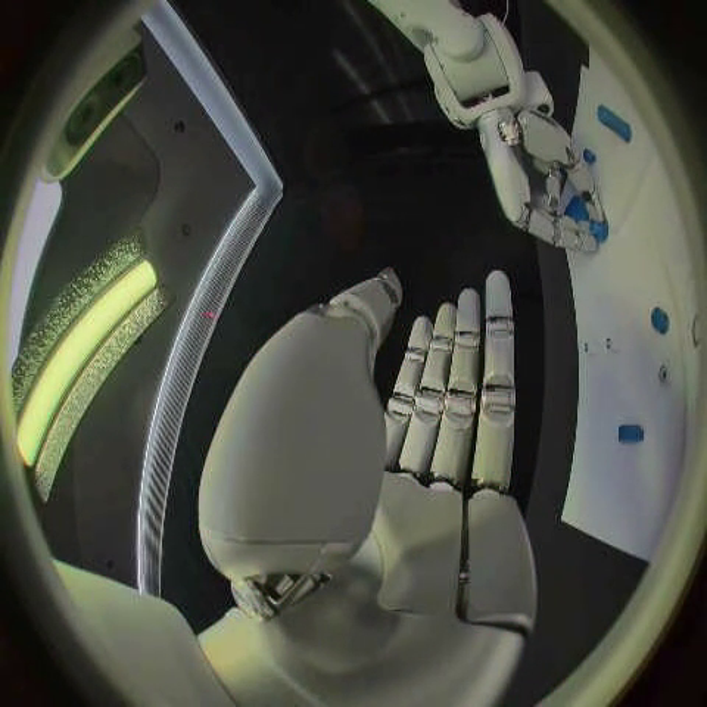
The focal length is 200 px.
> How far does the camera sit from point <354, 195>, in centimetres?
105.1cm
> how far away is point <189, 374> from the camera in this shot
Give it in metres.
1.127m
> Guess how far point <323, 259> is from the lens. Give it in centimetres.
97.1cm
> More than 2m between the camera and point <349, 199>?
no
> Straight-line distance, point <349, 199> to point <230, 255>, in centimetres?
91.7cm
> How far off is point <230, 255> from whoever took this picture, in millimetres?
1238mm
